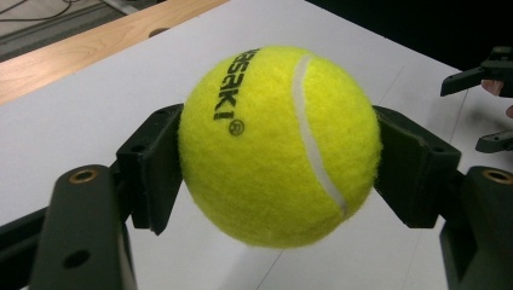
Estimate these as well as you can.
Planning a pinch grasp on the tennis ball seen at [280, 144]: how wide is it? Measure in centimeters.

6.5

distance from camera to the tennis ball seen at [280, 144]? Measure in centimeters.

7.1

